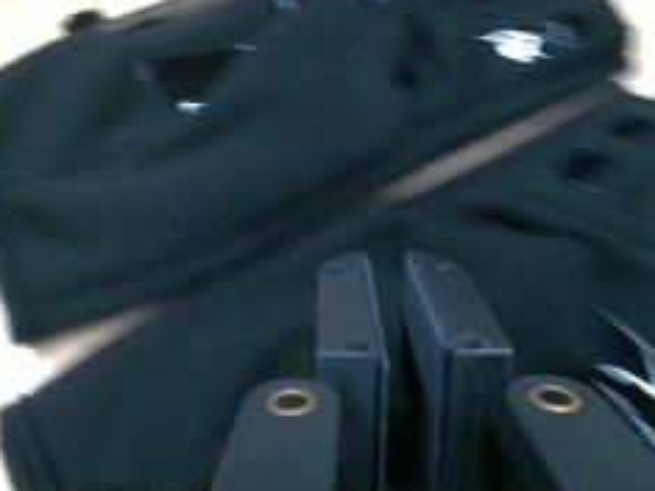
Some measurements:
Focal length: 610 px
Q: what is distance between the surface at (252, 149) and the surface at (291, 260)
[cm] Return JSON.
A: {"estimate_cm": 3.1}
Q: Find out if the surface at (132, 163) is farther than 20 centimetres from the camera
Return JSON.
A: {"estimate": false}
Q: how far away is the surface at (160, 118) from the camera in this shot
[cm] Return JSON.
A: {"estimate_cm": 16.3}
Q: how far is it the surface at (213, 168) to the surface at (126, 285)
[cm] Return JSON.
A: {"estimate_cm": 3.5}
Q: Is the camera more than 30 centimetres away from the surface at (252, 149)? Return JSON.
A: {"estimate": false}
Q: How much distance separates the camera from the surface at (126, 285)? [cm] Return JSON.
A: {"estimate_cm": 14.1}
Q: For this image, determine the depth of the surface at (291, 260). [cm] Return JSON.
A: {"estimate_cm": 14.7}
